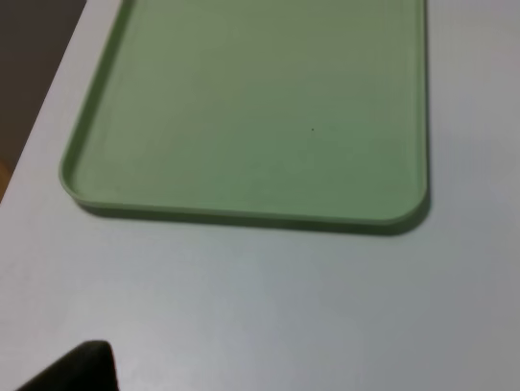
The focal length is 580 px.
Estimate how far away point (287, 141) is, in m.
0.394
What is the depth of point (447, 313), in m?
0.334
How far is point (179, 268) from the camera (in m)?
0.353
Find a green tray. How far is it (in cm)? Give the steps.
Location: (261, 112)
Endpoints: (80, 116), (426, 116)
Apparent size = 426 − 80 = 346 px
Physical size ≈ 23.9 cm
Distance from the camera = focal length × physical size / apparent size = 580 × 23.9 / 346 = 40.1 cm
